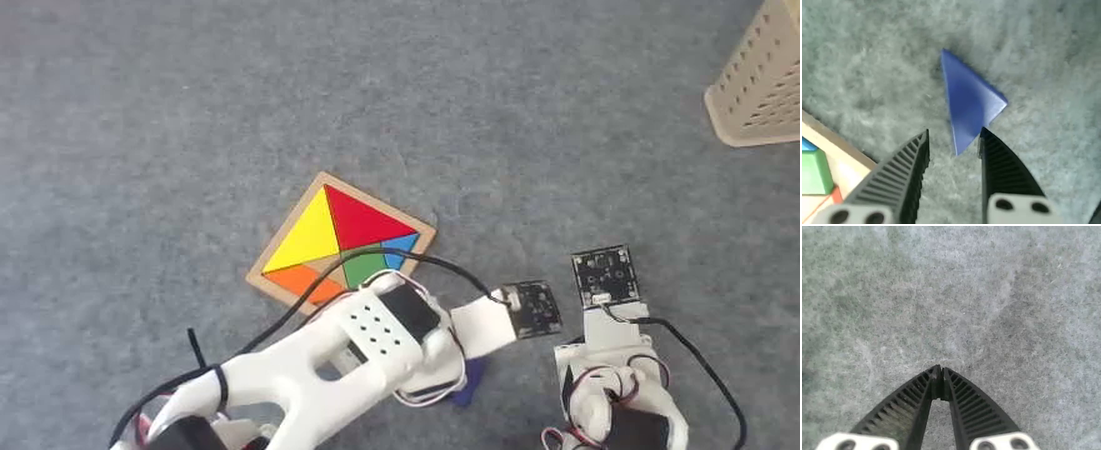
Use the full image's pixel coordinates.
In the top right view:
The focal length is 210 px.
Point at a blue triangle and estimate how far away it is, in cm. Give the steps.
Position in the image: (968, 105)
Opposite edges: (948, 102), (1001, 93)
Apparent size = sqrt((1001 - 948)^2 + (102 - 93)^2) = 54 px
True size: about 3.0 cm
Distance from the camera = focal length * true size / apparent size = 210 * 3.0 / 54 = 11.7 cm
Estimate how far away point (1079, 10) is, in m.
0.107
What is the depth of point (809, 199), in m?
0.151
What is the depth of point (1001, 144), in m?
0.109
